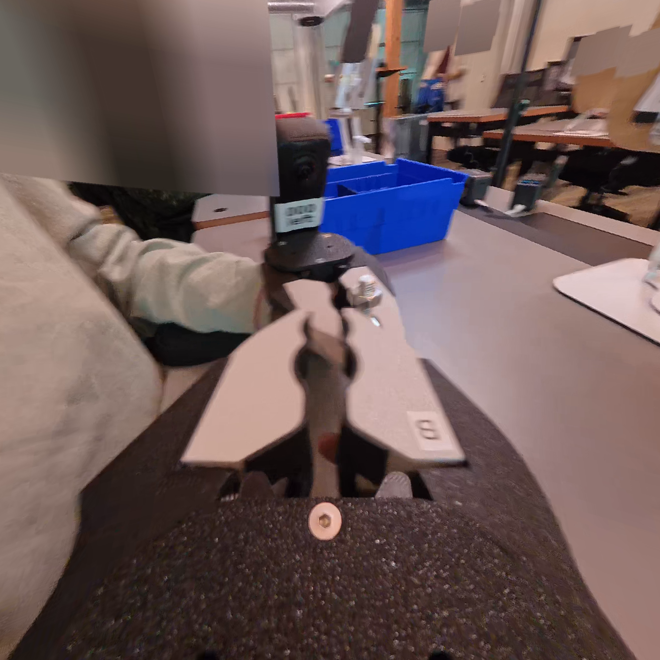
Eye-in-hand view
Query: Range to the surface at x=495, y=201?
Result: 0.633 m
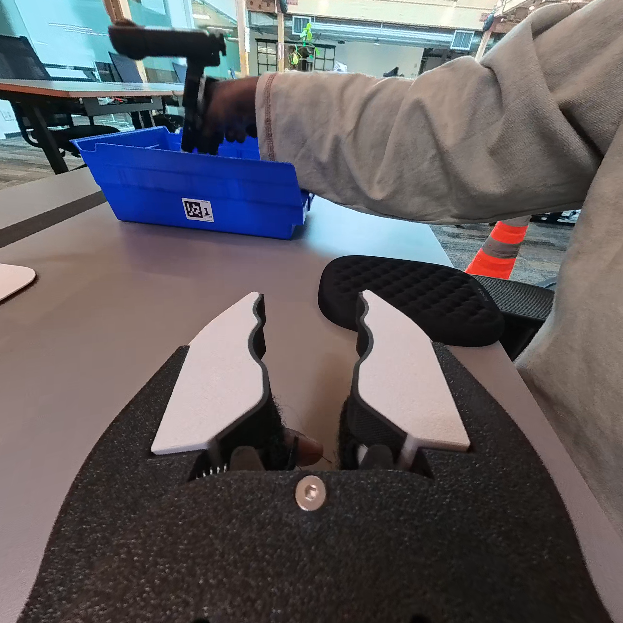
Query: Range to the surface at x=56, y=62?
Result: 3.701 m
